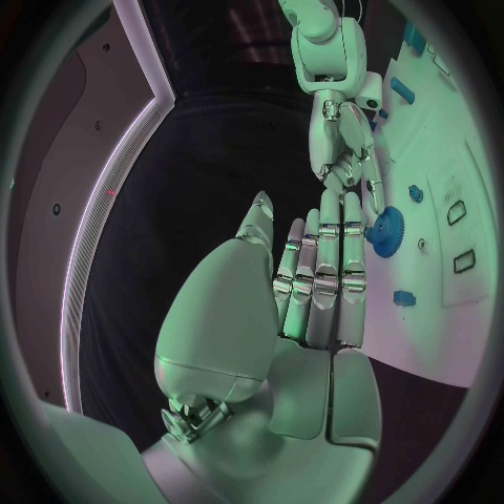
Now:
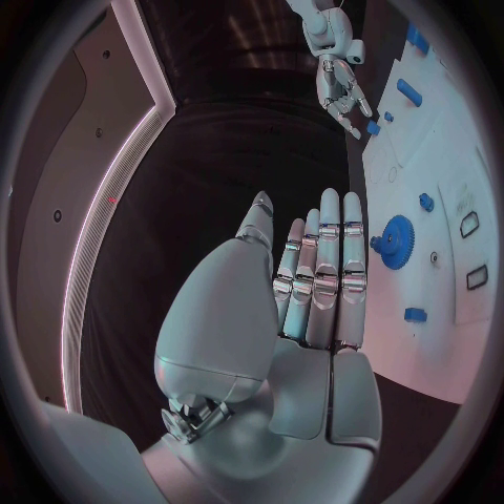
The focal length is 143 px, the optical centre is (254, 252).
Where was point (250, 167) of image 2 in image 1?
[249, 160]
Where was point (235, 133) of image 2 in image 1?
[234, 127]
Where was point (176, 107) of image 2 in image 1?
[176, 100]
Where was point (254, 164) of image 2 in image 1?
[253, 157]
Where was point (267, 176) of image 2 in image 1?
[265, 170]
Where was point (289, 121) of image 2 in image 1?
[288, 116]
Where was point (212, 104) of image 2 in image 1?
[212, 97]
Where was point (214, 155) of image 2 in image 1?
[213, 148]
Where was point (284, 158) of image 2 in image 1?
[282, 152]
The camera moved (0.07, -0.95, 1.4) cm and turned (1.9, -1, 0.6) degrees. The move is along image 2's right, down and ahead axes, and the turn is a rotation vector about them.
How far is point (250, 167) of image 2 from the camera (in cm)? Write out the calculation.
Match in image 1: (249, 160)
Lens distortion: too large to triangulate
Depth by eye ≈ 69.8 cm
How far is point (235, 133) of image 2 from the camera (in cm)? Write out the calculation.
Match in image 1: (234, 127)
Lens distortion: too large to triangulate
Depth by eye ≈ 78.1 cm
